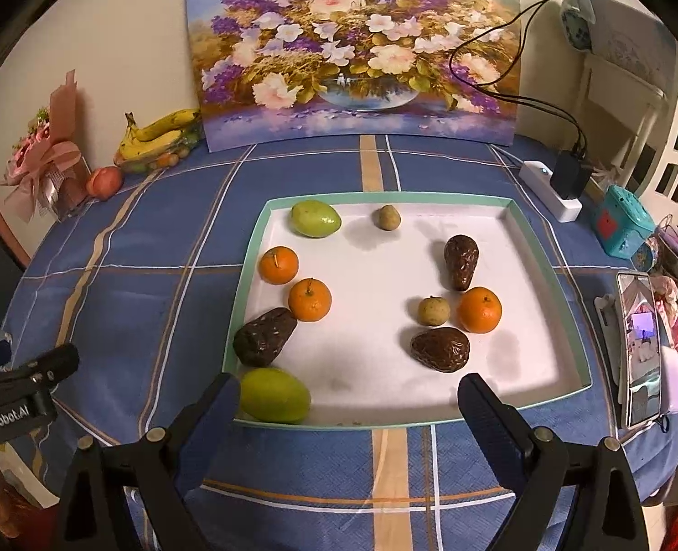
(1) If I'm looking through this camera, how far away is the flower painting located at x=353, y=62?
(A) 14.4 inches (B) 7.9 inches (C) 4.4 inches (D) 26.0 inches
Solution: A
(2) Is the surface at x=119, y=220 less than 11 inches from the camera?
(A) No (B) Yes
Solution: A
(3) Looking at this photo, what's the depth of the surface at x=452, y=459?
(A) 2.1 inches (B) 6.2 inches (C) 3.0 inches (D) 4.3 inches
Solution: B
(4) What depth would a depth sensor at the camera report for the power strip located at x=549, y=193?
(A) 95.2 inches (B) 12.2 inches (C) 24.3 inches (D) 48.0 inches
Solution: B
